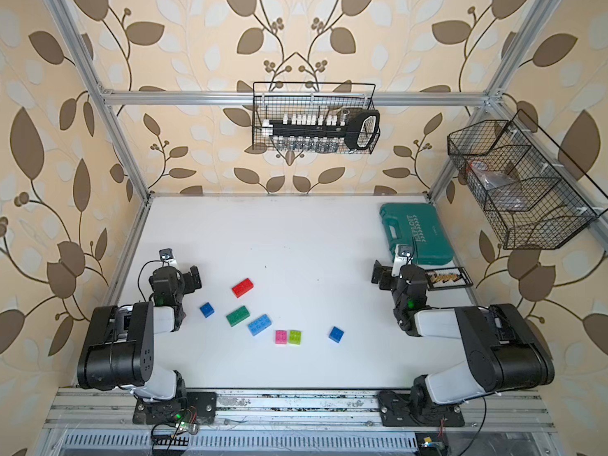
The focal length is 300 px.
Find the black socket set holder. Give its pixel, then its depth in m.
(356, 129), 0.849 m
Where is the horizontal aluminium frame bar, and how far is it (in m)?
(102, 99), 0.934 m
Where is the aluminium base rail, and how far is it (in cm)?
(242, 412), 76.2 cm
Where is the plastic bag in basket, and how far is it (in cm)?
(504, 191), 71.3 cm
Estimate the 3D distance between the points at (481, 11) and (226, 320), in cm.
107.3
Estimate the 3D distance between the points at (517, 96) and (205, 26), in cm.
88.9
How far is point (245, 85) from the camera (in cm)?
92.0
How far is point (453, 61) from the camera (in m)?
0.861
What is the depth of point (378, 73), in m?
0.887
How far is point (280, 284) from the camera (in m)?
0.966
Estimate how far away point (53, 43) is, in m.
0.777
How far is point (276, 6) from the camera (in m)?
0.765
